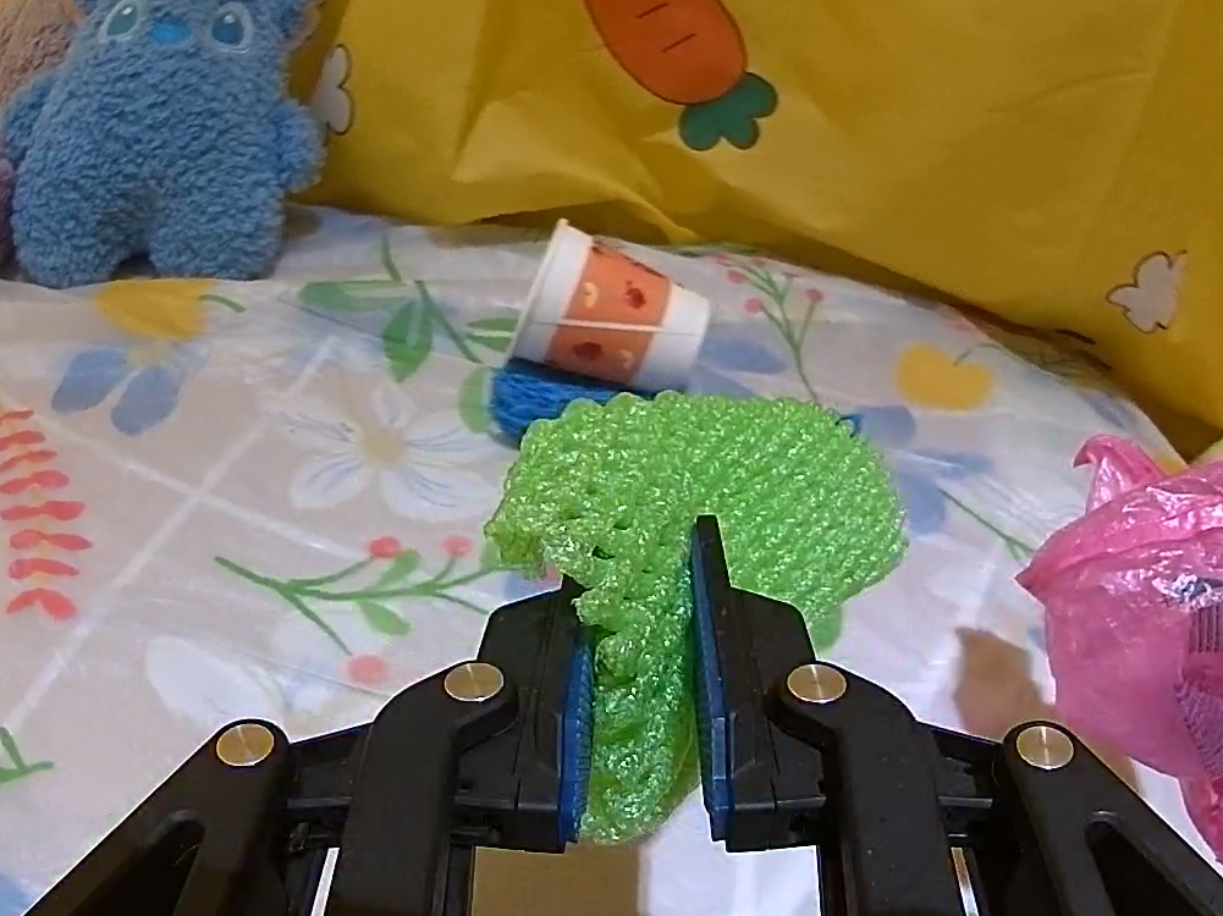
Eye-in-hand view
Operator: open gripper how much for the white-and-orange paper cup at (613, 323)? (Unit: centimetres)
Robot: Around 8.2 cm
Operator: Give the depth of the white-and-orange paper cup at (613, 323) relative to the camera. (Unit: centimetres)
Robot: Around 33.5 cm
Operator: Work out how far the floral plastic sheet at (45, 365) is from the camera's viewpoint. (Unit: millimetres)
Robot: Around 267 mm
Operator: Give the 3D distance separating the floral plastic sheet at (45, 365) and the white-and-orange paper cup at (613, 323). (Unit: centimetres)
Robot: Around 27.7 cm
